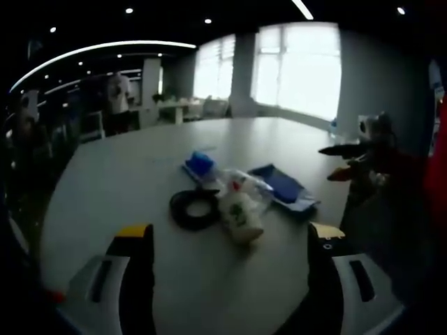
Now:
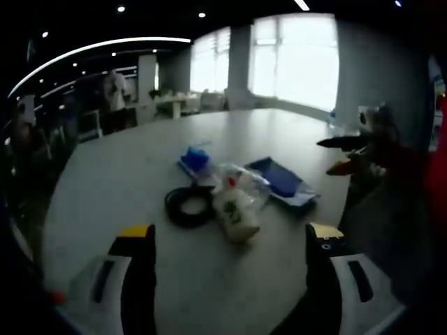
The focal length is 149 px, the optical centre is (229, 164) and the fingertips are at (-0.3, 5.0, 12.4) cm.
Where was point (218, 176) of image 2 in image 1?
[222, 181]
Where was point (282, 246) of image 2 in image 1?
[284, 249]
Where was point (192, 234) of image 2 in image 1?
[196, 235]
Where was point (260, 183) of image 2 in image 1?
[263, 188]
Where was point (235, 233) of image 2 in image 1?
[240, 234]
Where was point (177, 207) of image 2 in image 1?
[182, 209]
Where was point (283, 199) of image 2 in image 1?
[285, 204]
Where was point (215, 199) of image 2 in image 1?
[220, 203]
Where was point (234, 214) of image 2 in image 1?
[240, 217]
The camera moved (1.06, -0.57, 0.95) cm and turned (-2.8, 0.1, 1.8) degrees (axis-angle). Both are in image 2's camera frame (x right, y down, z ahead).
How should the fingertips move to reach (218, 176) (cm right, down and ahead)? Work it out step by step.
Match in image 1: (222, 181)
Lens distortion: small
With the camera's turn undone = (222, 181) rotated by (2.8, -0.1, -1.8) degrees = (222, 174)
Parallax in x = 222 - 218 = 4 px, too small to triangulate
Estimated depth ≈ 36.0 cm
Right of the camera ≈ -2.7 cm
Down from the camera ≈ 3.1 cm
Offset = (right, down, depth) - fingertips = (-2.7, 3.1, 36.0) - (-0.3, 5.0, 12.4) = (-2.4, -1.9, 23.6) cm
Between the fingers? no
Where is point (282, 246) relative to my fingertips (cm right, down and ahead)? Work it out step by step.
Match in image 1: (284, 249)
Lens distortion: too large to triangulate
Estimated depth ≈ 22.1 cm
Right of the camera ≈ 9.4 cm
Down from the camera ≈ 14.5 cm
Offset = (right, down, depth) - fingertips = (9.4, 14.5, 22.1) - (-0.3, 5.0, 12.4) = (9.7, 9.5, 9.7) cm
Between the fingers? no
